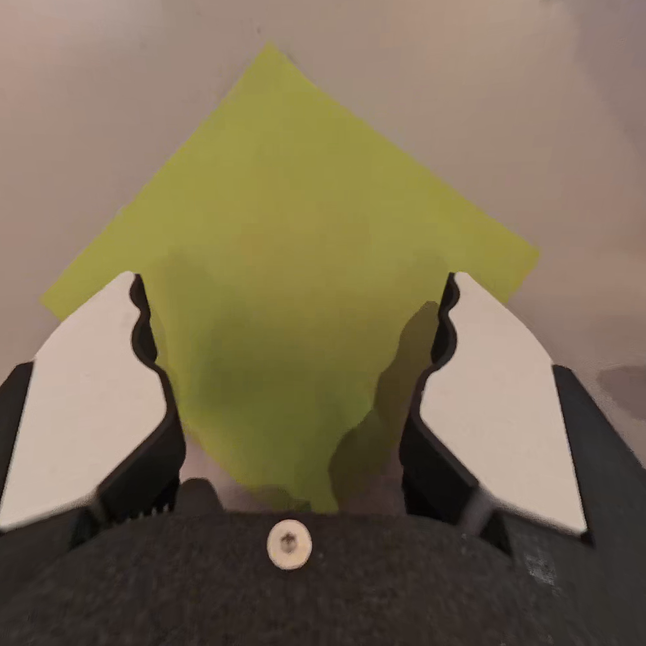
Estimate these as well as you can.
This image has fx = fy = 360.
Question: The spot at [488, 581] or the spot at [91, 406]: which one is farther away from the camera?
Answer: the spot at [91, 406]

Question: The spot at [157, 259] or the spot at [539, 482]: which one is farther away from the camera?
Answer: the spot at [157, 259]

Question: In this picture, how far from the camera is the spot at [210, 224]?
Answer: roughly 0.153 meters

